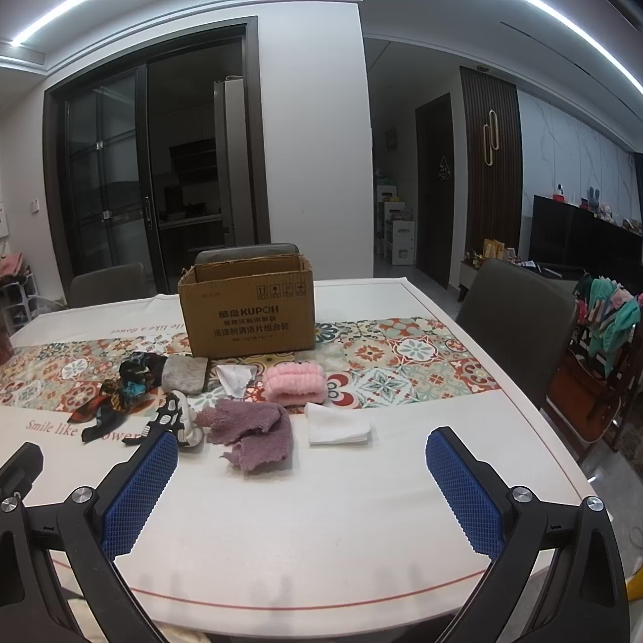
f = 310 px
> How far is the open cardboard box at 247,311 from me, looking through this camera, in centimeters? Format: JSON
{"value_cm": 51.4}
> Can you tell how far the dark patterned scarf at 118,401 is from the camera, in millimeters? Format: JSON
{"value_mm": 418}
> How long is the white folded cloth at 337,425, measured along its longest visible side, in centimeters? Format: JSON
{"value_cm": 8.0}
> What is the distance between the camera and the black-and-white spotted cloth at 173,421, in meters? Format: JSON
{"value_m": 0.361}
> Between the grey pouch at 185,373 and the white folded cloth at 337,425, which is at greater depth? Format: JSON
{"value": "grey pouch"}
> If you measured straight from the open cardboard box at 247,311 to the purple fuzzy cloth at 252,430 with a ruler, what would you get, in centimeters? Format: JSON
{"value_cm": 22.3}
